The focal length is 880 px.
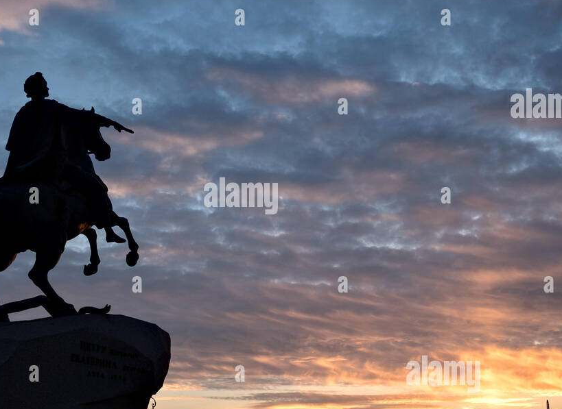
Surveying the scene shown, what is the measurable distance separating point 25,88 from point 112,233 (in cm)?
291

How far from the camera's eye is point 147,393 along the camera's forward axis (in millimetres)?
13399

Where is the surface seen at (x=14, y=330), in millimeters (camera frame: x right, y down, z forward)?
(-3711, 1759, 12001)

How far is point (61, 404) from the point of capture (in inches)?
462

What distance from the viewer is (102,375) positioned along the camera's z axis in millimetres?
12434

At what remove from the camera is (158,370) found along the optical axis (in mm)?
13517

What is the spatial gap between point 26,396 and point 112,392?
1.52 m

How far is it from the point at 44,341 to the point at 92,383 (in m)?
1.04

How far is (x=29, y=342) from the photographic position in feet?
37.8

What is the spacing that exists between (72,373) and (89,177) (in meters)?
3.66

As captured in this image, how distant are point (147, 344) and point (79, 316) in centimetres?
118

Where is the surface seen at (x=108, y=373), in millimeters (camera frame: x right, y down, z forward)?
(-2508, 2448, 12531)

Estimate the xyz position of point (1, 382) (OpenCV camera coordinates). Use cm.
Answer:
(-362, 231, 1113)

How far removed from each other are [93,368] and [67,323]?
2.49 feet

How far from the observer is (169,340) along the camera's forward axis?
564 inches

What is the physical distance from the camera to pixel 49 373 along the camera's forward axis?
11677 millimetres

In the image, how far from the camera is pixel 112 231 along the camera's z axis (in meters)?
14.9

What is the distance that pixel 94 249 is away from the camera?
14961 mm
